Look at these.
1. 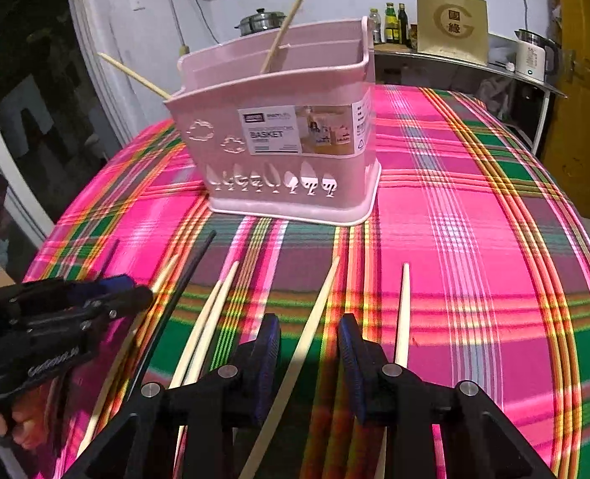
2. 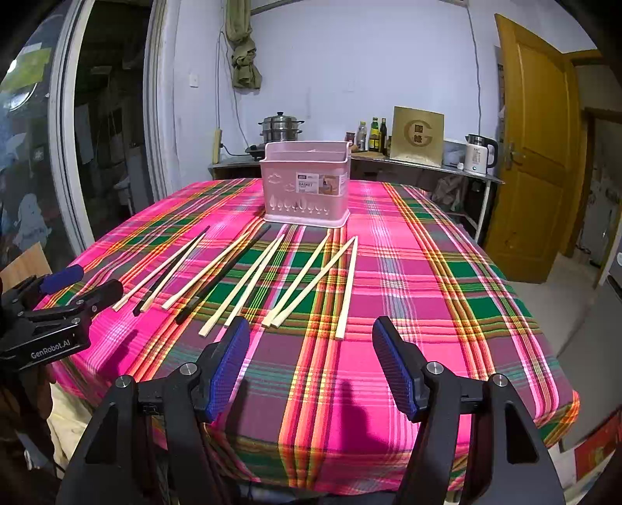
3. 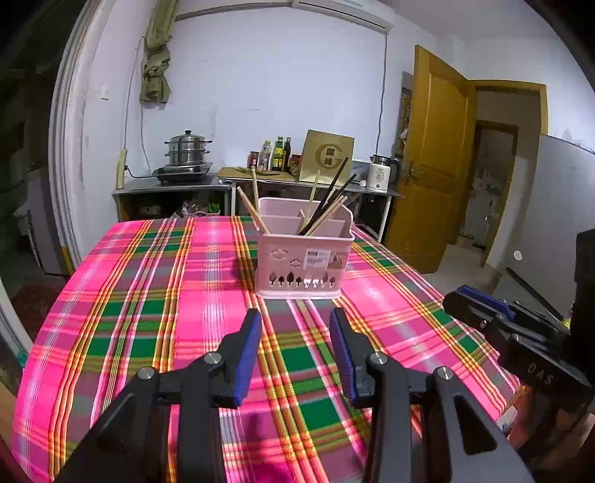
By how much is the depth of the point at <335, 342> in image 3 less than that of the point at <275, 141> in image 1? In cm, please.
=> 5
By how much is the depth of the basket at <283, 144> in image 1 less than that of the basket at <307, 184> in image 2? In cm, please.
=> 22
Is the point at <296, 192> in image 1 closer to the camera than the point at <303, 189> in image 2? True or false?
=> True
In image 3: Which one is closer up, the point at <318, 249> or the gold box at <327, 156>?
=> point at <318, 249>
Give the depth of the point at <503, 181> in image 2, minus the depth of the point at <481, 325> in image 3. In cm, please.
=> 90
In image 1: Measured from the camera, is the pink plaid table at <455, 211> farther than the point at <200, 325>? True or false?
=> True
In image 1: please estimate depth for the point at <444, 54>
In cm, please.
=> 70
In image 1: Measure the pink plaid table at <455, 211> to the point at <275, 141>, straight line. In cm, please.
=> 14
